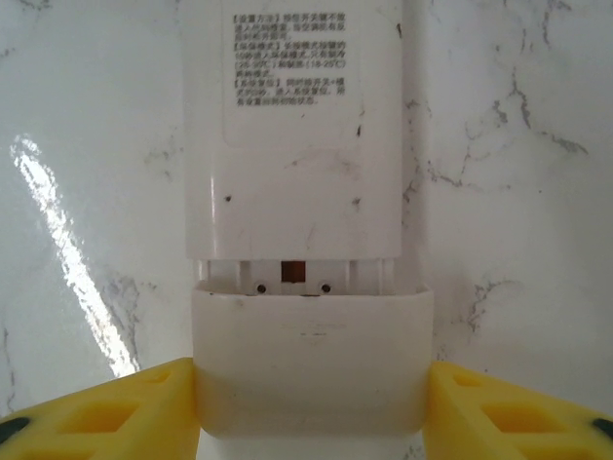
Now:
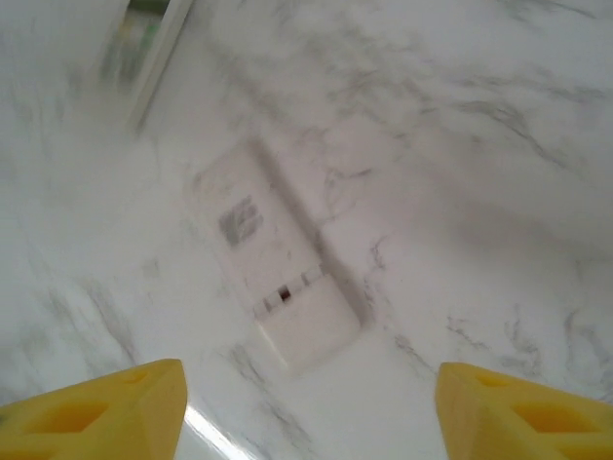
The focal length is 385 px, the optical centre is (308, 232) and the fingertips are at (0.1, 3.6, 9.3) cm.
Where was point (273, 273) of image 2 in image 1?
[297, 221]
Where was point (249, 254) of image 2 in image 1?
[268, 142]
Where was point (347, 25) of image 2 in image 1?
out of view
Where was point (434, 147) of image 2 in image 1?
out of view
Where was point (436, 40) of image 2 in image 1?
out of view
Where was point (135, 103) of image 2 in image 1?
out of view
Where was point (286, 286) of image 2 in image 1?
[306, 264]
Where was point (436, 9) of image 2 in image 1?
out of view
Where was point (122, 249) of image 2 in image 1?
out of view
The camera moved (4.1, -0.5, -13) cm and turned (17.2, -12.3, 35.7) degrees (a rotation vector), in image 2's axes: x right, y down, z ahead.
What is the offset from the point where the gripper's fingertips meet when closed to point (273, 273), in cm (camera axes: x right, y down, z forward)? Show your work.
In image 1: (297, 221)
Lens distortion: small
Corrected for the turn = (297, 221) rotated by (-17.2, 12.3, -35.7) degrees = (409, 316)
Disparity in x = 409 − 273 = 136 px
Pixels from centre = 409 − 308 = 101 px
Depth = (focal length × move right − pixels from centre × move ahead) ÷ disparity = (385 × 4.1 − 101 × (-13)) ÷ 136 = (1578.5 − (-1313)) ÷ 136 = 2891.5 ÷ 136 = 21.3 cm
Right of the camera = (x − centre x) × depth ÷ focal length = (273 − 308) × 21.3 ÷ 385 = -1.9 cm
Down from the camera = (y − centre y) × depth ÷ focal length = (273 − 232) × 21.3 ÷ 385 = 2.3 cm
Offset = (right, down, depth) − fingertips = (-1.9, 2.3, 21.3) − (0.1, 3.6, 9.3) = (-2.0, -1.3, 12.0) cm
If I closed now, would that point be between the fingertips? no
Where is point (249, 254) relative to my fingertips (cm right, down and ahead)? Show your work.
In image 1: (268, 142)
Lens distortion: small
Corrected for the turn = (268, 142) rotated by (-17.2, 12.3, -35.7) degrees = (337, 267)
Disparity in x = 337 − 249 = 88 px
Pixels from centre = 337 − 308 = 29 px
Depth = (focal length × move right − pixels from centre × move ahead) ÷ disparity = (385 × 4.1 − 29 × (-13)) ÷ 88 = (1578.5 − (-377)) ÷ 88 = 1955.5 ÷ 88 = 22.2 cm
Right of the camera = (x − centre x) × depth ÷ focal length = (249 − 308) × 22.2 ÷ 385 = -3.4 cm
Down from the camera = (y − centre y) × depth ÷ focal length = (254 − 232) × 22.2 ÷ 385 = 1.3 cm
Offset = (right, down, depth) − fingertips = (-3.4, 1.3, 22.2) − (0.1, 3.6, 9.3) = (-3.5, -2.3, 12.9) cm
If I closed now, would that point be between the fingertips? no
